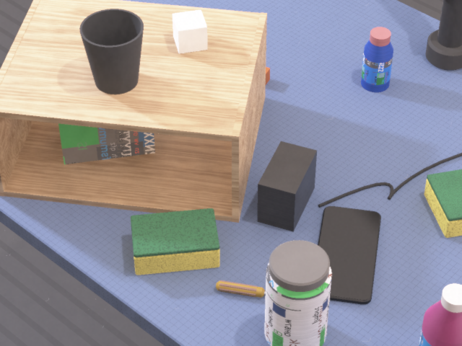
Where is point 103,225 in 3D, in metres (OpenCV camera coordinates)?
(-0.170, 0.071, 1.535)

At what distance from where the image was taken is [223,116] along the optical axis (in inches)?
57.45

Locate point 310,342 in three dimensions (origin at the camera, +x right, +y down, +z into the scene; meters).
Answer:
(0.094, 0.200, 1.356)

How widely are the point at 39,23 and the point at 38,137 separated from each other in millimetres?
165

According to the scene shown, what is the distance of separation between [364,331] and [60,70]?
52.5cm

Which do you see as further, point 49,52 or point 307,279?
point 49,52

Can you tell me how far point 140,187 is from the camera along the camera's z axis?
1.574m

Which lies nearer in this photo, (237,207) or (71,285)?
(237,207)

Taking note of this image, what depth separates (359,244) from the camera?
1.498 metres

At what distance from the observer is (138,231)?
1472 millimetres

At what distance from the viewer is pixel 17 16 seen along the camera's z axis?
11.357 feet

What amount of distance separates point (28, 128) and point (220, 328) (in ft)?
1.471

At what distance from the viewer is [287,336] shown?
4.420 feet

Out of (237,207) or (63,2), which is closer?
(237,207)

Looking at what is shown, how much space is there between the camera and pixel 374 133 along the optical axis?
1.666 metres

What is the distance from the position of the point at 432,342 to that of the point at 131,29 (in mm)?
557

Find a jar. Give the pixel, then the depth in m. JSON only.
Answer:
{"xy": [297, 295], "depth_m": 1.295}

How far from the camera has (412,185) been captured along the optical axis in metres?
1.589
